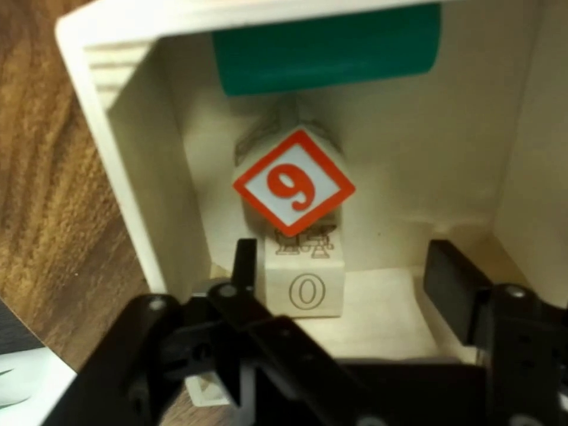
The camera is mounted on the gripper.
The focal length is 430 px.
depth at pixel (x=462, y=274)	5.5 in
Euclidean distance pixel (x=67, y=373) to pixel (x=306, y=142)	38.8 in
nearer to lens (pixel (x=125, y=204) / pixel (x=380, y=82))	Pixel (x=125, y=204)
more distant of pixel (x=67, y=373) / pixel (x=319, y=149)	Pixel (x=67, y=373)
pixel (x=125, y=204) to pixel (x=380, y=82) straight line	4.0 in
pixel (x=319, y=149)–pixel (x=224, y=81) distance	1.4 in
